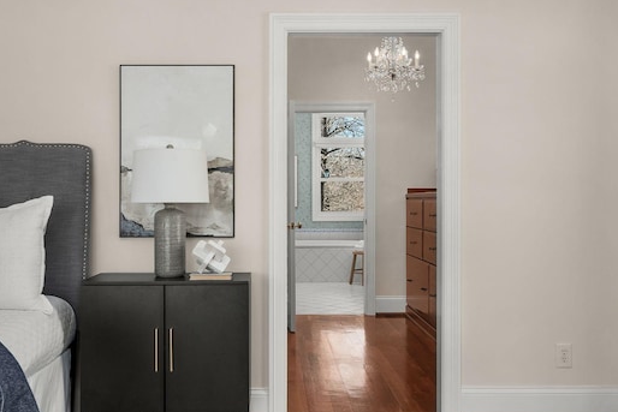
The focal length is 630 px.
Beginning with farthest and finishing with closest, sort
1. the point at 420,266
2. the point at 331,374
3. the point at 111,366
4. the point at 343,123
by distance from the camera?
the point at 343,123 > the point at 420,266 > the point at 331,374 > the point at 111,366

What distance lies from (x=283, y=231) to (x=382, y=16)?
1.22 metres

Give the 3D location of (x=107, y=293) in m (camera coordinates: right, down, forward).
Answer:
(-0.91, 0.40, 2.82)

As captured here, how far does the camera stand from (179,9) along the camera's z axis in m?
3.24

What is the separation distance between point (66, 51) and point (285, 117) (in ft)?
3.83

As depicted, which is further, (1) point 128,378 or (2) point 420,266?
(2) point 420,266

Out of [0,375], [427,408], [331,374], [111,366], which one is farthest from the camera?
[331,374]

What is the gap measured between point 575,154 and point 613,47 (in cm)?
59

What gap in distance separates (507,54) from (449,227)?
0.94m

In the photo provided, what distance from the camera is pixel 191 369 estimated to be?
283cm

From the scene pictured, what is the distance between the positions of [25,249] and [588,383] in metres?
2.84

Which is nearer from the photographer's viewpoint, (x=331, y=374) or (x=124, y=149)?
(x=124, y=149)

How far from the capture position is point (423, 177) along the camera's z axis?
21.5ft

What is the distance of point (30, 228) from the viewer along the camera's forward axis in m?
2.77

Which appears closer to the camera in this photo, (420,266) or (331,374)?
(331,374)

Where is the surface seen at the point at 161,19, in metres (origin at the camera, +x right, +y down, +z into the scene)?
(-0.76, -0.95, 3.23)

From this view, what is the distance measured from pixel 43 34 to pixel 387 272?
168 inches

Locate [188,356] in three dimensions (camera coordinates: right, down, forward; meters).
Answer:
(-0.55, 0.68, 2.83)

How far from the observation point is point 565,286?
10.8 ft

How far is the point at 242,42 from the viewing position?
325 cm

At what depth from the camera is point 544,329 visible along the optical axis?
3.27 m

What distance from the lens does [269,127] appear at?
3243mm

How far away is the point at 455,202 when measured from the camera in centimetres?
325
